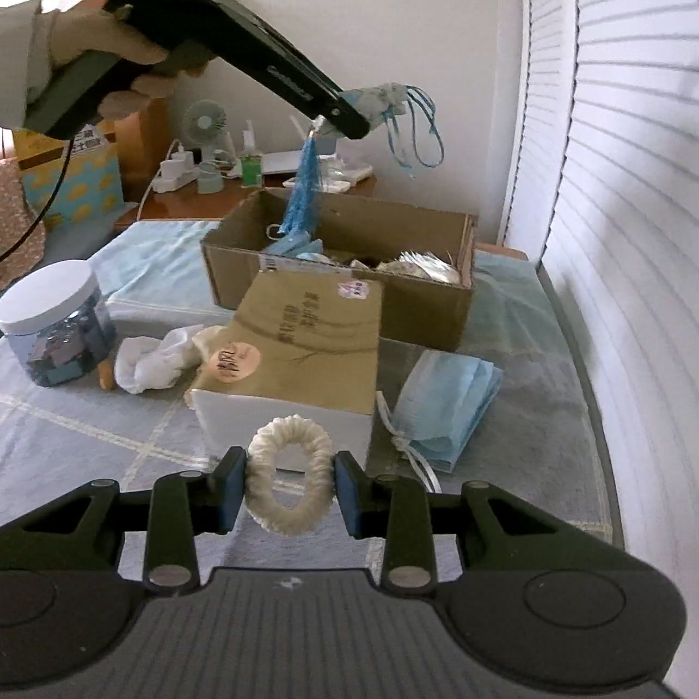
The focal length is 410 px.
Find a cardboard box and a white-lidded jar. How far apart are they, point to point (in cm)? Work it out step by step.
Cardboard box: at (297, 348), depth ≈ 22.6 cm
White-lidded jar: at (55, 322), depth ≈ 27.6 cm
Gap in the image plane ≈ 18.7 cm
Depth gap = 27.6 − 22.6 = 5.0 cm
Total distance = √(gap in the image plane² + depth gap²) = √(18.7² + 5.0²) = 19.4 cm
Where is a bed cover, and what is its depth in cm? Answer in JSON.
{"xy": [22, 444], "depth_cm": 26.1}
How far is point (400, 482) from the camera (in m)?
0.093
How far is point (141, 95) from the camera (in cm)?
16.1
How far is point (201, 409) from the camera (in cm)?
21.5
